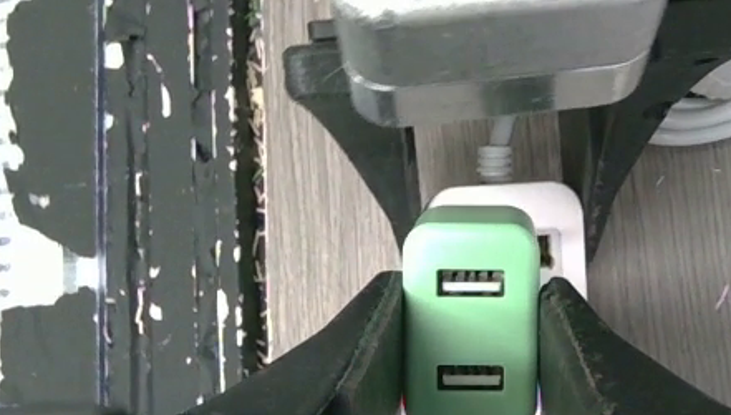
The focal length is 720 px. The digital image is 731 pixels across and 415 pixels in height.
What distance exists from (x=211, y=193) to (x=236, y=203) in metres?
0.012

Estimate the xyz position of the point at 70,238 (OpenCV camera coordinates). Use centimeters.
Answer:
(-12.1, 1.3, 32.2)

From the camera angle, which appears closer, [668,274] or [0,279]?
[668,274]

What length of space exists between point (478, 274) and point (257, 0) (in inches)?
8.81

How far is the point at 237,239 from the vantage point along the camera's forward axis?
0.995 ft

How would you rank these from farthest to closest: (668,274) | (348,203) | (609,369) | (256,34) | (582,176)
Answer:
(256,34) → (348,203) → (668,274) → (582,176) → (609,369)

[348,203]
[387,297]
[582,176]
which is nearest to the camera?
[387,297]

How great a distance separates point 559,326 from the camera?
0.110m

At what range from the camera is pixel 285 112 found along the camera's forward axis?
30.6 centimetres

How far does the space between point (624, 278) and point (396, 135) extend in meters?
0.125

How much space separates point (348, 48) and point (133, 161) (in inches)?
9.89

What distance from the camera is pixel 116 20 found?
1.093 ft

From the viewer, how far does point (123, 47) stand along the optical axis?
33.0 cm

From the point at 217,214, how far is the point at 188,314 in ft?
0.136

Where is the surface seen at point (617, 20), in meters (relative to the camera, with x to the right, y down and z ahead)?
(0.030, -0.023, 0.083)

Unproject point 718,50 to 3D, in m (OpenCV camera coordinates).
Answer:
(0.075, -0.033, 0.142)

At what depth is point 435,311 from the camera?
13.3cm

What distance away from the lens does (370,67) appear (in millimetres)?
88

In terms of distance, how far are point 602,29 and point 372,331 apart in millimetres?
56

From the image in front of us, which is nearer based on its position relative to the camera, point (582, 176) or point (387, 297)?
point (387, 297)

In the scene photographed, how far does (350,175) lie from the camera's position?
0.293 metres

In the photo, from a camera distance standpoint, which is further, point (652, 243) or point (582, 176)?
point (652, 243)

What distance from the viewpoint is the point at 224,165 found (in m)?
0.309
